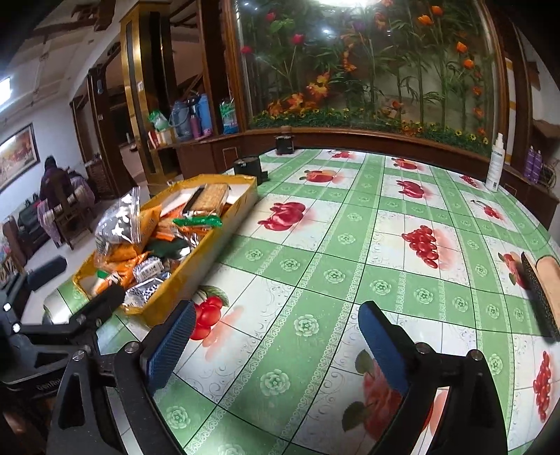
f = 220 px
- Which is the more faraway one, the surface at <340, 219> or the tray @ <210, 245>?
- the surface at <340, 219>
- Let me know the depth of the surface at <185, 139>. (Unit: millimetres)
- 1524 millimetres
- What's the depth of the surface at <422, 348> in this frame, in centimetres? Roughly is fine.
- 6 centimetres
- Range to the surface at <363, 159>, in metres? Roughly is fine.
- 0.55 metres
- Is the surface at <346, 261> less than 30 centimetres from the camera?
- yes
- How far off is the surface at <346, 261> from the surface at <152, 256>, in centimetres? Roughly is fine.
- 23 centimetres
